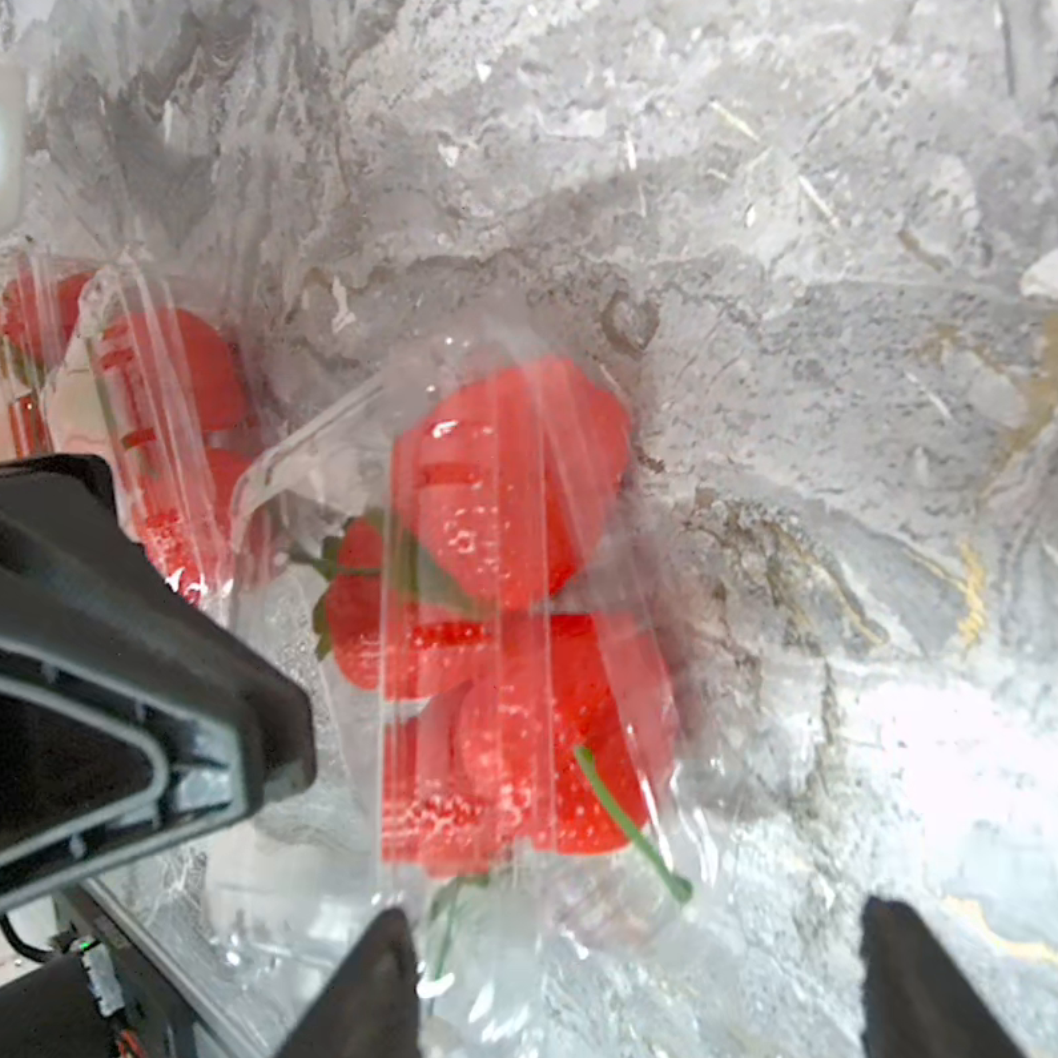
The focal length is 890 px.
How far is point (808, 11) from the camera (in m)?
0.137
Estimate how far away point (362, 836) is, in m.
0.273
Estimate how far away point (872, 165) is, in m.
0.133
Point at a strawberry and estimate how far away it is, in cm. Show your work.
Pixel: (510, 465)
Endpoints: (433, 554), (612, 395)
Apparent size = sqrt((612 - 433)**2 + (554 - 395)**2) = 239 px
Real size ~ 4.2 cm
Distance from the camera = focal length * real size / apparent size = 890 * 4.2 / 239 = 15.6 cm
